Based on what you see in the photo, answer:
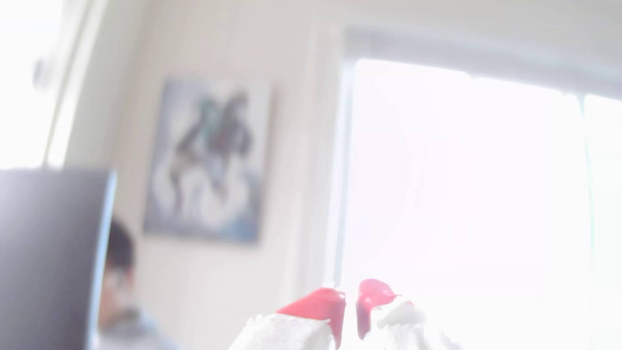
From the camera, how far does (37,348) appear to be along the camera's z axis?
0.383 metres

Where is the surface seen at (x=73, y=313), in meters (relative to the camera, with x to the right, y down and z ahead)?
(-0.194, 0.113, 0.392)

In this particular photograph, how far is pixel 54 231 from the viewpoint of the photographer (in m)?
0.413

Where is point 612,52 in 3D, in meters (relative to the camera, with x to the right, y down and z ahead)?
(0.708, -0.291, 1.051)

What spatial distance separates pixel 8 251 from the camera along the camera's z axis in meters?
0.407

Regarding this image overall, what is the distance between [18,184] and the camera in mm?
425

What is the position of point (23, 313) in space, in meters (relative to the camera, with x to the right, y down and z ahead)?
(-0.246, 0.118, 0.391)

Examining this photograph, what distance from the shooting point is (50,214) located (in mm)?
417

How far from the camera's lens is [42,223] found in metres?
0.415

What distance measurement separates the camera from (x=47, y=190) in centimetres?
42.3

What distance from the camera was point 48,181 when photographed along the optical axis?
426 millimetres

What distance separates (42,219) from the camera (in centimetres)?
41.6
